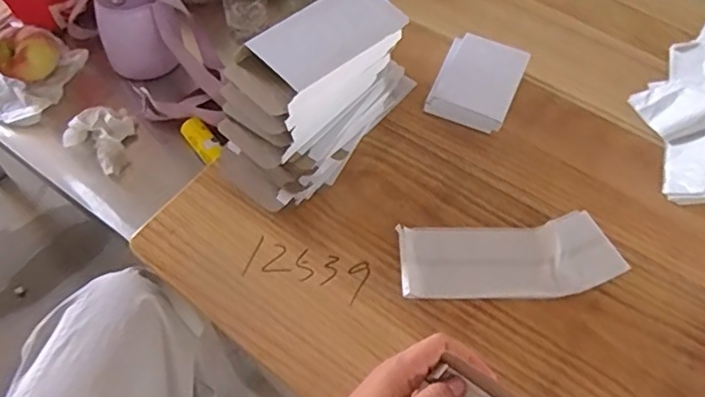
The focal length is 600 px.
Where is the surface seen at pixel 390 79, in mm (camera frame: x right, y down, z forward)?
(44, -142, 696)

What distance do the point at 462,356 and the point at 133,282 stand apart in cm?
35.6

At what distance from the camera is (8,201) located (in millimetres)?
1314

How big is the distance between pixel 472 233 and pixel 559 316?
116 millimetres

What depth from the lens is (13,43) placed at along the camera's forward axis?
790mm

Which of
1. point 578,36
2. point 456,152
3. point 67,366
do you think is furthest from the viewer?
point 578,36

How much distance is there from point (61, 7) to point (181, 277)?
0.503 metres

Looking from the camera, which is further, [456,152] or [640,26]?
[640,26]

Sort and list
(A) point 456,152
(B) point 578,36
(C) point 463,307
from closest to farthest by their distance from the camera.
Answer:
(C) point 463,307 → (A) point 456,152 → (B) point 578,36

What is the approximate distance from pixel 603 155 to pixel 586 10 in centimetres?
25.4

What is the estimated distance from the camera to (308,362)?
59.6cm

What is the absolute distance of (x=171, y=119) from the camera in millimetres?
789

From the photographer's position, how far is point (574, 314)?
61.9 cm

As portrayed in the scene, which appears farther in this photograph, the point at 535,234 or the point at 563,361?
the point at 535,234

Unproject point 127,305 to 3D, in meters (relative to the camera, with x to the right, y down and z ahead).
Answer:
(-0.225, 0.104, 0.602)

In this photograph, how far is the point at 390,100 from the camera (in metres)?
0.706

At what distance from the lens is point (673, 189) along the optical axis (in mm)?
690

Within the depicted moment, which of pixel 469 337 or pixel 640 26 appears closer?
pixel 469 337

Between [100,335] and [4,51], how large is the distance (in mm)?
465

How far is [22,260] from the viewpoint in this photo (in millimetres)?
1217

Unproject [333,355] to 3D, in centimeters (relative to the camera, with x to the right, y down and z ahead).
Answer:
(-2.0, 14.9, 59.9)

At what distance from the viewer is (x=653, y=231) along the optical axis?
66.8 cm

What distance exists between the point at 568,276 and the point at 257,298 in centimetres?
32.0
